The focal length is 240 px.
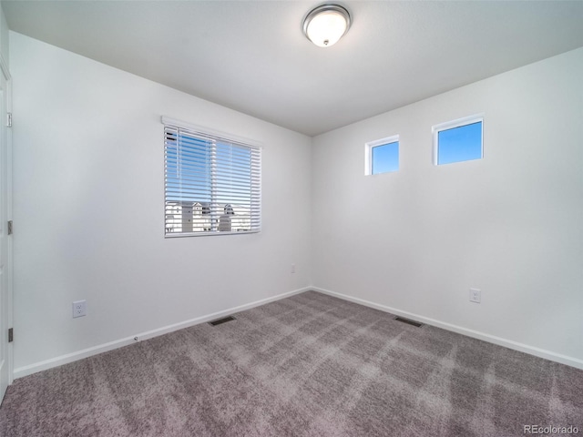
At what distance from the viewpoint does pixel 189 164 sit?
8.62 feet

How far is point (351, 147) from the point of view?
3.43 m

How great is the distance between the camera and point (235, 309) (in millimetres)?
2979

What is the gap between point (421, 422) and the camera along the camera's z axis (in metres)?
1.38

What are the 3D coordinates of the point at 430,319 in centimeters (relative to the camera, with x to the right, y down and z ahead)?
(153, 111, 266)

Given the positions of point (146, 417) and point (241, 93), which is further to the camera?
point (241, 93)

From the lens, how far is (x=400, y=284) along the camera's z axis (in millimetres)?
2914

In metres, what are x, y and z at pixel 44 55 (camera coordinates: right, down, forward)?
(-1.89, -1.25, 1.85)

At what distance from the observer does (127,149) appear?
2223 mm

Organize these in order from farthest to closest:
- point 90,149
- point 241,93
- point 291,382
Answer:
point 241,93 > point 90,149 > point 291,382

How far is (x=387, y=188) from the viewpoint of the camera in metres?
3.04

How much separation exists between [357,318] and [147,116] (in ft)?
10.2

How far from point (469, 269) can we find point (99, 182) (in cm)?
354

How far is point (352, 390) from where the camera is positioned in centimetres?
164

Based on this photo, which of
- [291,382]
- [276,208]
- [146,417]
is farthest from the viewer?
[276,208]

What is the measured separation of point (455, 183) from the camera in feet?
8.20

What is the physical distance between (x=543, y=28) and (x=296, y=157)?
2701 millimetres

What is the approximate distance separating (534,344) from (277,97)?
336cm

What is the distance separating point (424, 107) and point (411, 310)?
2.33 meters

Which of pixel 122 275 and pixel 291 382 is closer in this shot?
pixel 291 382

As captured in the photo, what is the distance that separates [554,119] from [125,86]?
372 centimetres

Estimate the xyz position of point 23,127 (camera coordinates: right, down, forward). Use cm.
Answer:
(-197, -67, 177)
